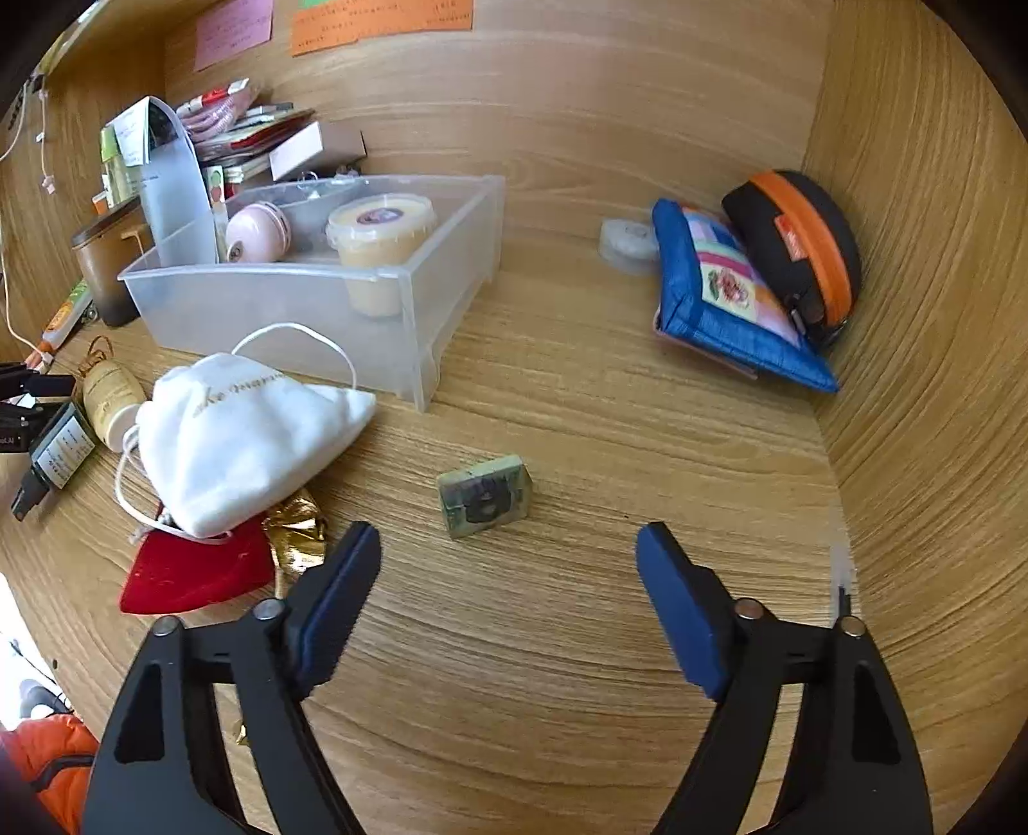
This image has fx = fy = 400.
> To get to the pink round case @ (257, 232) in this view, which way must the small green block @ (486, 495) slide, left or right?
left
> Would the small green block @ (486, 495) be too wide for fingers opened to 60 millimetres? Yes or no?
No
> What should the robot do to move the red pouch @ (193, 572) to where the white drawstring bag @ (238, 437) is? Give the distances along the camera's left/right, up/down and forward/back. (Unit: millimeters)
right by 13 / up by 48 / forward by 21
